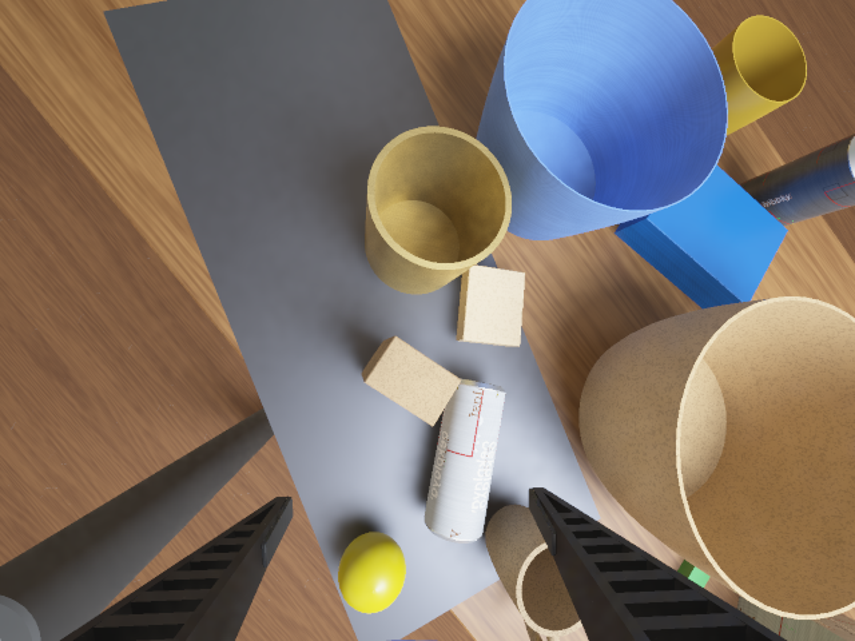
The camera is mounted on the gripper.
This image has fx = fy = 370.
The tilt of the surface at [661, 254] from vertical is 0°.
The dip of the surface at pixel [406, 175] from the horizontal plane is 89°.
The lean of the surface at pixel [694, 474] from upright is 90°.
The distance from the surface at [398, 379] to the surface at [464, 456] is 10.9cm.
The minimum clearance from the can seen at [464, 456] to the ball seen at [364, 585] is 2.8cm.
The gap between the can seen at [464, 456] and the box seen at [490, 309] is 3.6cm.
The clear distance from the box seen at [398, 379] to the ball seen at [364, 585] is 10.9cm.
